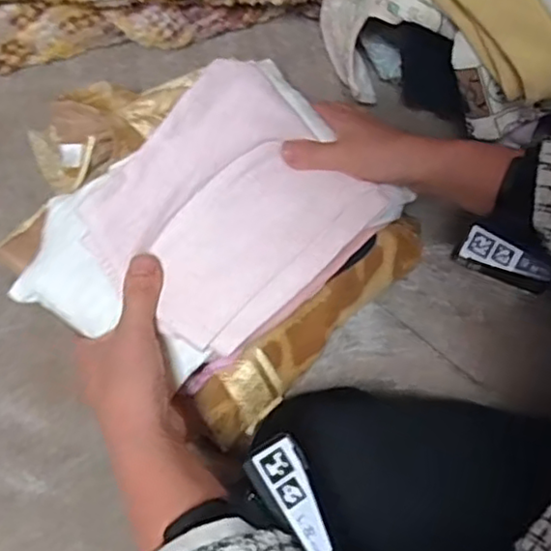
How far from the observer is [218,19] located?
0.587 metres

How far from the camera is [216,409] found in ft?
1.580

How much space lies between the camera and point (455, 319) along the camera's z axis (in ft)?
1.741

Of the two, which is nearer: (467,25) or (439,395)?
(467,25)

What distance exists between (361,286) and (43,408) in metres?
0.259

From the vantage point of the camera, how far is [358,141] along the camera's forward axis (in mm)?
482

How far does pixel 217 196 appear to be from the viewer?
1.544ft

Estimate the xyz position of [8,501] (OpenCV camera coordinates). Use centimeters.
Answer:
(-19.0, 15.8, 50.7)

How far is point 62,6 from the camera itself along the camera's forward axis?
0.569 metres

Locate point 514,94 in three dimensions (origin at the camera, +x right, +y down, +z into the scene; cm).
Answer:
(16.8, -12.7, 43.5)

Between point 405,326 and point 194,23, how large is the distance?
1.097ft

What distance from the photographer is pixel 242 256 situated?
1.501ft

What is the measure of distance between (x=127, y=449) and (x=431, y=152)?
0.284 metres

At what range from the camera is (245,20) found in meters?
0.603

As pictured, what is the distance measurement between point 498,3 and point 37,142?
377 mm

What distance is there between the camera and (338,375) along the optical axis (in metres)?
0.518

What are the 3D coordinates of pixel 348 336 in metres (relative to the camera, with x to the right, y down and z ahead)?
(0.061, 0.047, 0.536)

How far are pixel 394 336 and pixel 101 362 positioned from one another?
0.228 meters

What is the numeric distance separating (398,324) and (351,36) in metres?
0.240
